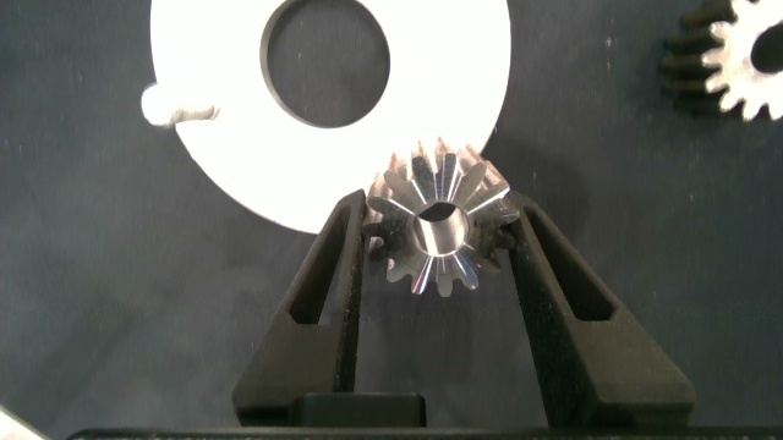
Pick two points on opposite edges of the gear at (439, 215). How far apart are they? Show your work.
True span: about 4.3 cm
Edge pixels: (413, 291), (464, 148)
Span in pixels = sqrt((464 - 413)^2 + (291 - 148)^2) = 152 px
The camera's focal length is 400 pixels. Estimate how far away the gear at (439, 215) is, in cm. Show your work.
Distance = focal length * true span / span in pixels = 400 * 4.3 / 152 = 11.3 cm
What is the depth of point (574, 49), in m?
0.15
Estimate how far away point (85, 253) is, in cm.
19.7
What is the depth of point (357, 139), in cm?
16.0
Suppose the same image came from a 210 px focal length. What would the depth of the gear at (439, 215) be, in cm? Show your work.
Distance = focal length * true span / span in pixels = 210 * 4.3 / 152 = 5.9 cm
